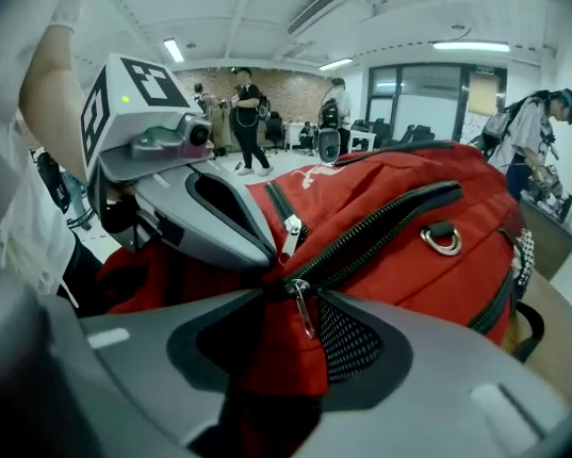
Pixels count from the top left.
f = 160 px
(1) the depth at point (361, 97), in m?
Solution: 3.389 metres
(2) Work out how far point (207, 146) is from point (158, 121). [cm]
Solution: 4.4 centimetres
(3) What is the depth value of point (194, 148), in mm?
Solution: 107 millimetres
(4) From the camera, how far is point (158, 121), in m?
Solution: 0.079 metres
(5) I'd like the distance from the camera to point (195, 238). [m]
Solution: 0.087 metres
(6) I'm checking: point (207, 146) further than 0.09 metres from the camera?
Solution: yep
